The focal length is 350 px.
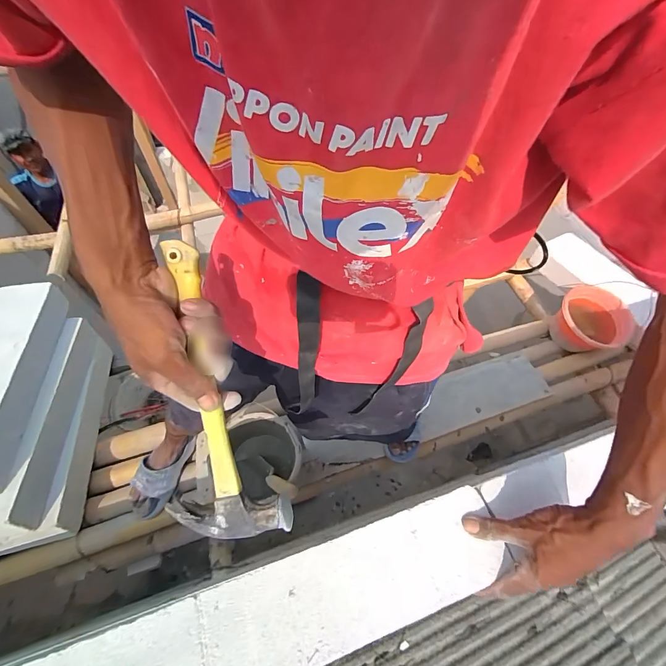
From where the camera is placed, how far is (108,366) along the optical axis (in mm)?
1151

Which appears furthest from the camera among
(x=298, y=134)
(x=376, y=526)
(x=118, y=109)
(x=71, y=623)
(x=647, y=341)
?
(x=71, y=623)

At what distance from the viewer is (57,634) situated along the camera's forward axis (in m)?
1.368

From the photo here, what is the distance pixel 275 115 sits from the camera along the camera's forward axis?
6.17 inches

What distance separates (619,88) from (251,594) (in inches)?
19.23

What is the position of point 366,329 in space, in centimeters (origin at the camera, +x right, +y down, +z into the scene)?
(3.6, -0.4, 37.8)

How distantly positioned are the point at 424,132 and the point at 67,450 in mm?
1122

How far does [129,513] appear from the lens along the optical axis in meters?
0.918

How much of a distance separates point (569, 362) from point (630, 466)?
1.245 m

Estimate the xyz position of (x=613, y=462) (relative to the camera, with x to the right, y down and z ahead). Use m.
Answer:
(0.246, 0.113, 0.304)

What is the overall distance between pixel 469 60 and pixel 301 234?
0.120m

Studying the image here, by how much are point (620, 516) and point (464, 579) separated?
17.9 centimetres

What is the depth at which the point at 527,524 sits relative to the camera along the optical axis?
0.365m

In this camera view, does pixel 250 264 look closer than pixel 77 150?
No

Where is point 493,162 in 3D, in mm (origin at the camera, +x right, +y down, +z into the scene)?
(85, -89, 182)

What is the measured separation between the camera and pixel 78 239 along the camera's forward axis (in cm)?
27.5

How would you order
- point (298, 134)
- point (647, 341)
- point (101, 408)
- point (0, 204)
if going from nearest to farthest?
point (298, 134) → point (647, 341) → point (101, 408) → point (0, 204)

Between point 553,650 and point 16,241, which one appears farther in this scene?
point 553,650

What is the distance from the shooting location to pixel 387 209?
183mm

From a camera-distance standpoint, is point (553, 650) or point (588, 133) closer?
point (588, 133)

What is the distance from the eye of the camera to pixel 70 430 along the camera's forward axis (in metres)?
0.932

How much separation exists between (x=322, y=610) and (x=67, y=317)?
3.518ft

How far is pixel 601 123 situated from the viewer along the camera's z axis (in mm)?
155
